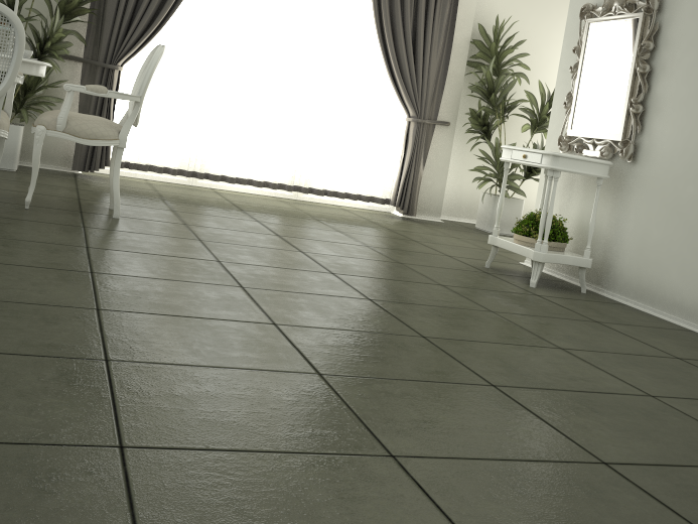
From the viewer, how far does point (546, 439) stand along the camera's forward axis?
2434 millimetres

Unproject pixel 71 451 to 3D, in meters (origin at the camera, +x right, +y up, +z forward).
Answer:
(-0.56, -0.38, 1.86)

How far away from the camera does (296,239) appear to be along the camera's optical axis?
564 centimetres

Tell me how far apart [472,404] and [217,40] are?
5.76 meters

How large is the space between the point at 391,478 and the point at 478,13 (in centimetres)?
746

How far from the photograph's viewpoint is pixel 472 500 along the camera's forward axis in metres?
1.94

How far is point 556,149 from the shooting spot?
6.06 meters

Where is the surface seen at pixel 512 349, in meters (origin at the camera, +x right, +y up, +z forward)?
(0.63, -0.33, 3.48)

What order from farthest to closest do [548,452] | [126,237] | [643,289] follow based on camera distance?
[643,289]
[126,237]
[548,452]

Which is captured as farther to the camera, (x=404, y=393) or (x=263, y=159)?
(x=263, y=159)

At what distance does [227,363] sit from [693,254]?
9.86ft

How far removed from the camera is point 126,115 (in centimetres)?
552

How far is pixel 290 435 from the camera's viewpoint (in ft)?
7.06

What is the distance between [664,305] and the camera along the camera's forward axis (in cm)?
489

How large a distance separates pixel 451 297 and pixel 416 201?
158 inches

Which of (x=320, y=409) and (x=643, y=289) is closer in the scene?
(x=320, y=409)

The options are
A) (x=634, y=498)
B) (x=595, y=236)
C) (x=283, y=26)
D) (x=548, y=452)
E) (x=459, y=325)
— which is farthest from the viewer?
(x=283, y=26)

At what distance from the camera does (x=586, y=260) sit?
530cm

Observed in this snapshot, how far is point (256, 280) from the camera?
403 cm

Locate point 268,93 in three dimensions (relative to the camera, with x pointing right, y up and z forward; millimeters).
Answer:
(-727, 1514, 7910)

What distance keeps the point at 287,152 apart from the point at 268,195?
0.51 metres

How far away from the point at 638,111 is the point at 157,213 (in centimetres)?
307
